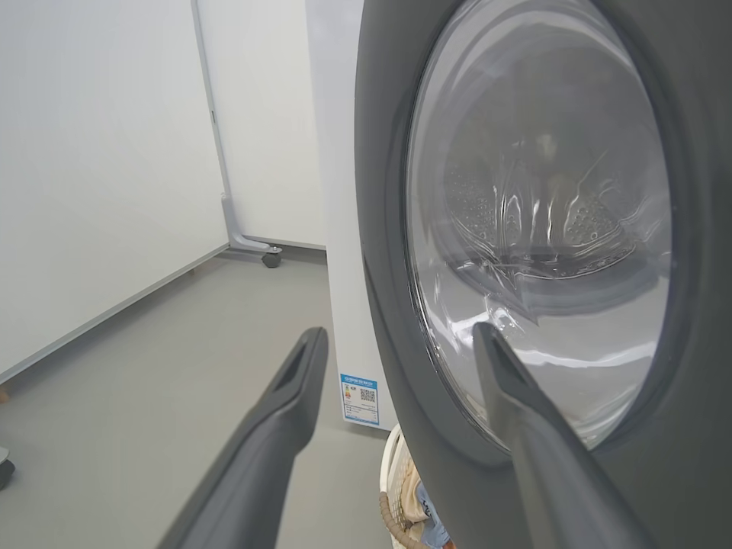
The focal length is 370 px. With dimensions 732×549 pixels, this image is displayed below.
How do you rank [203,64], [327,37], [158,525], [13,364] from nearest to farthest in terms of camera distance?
[327,37]
[158,525]
[13,364]
[203,64]

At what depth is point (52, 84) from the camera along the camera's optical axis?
0.73m

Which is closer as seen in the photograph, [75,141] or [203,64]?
[75,141]

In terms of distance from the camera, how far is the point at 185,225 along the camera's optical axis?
1088mm

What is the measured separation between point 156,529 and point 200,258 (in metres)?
0.78

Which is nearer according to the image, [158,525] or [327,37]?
[327,37]

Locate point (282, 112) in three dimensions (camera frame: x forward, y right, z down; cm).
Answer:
(105.1, -22.4, -44.2)

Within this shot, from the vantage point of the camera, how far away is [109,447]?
65.4 cm

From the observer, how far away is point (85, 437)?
0.68 metres

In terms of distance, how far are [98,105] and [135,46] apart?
0.586 ft

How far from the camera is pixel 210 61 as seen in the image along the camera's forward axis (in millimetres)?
1064

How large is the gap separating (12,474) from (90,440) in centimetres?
11.2

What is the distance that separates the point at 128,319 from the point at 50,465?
451mm

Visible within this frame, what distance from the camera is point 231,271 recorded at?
1.27 meters

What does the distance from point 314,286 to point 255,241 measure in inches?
11.07

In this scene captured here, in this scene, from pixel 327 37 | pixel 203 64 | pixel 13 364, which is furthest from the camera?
pixel 203 64

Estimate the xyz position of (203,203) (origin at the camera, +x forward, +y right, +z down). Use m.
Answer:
(1.141, -0.476, -0.207)

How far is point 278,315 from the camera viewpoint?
1.02 metres

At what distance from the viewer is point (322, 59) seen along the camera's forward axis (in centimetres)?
42.7

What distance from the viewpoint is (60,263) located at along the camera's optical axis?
30.85 inches

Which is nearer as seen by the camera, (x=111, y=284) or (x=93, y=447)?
(x=93, y=447)

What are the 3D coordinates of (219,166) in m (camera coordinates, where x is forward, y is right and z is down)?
(1.190, -0.447, -0.331)

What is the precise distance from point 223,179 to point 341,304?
838 millimetres
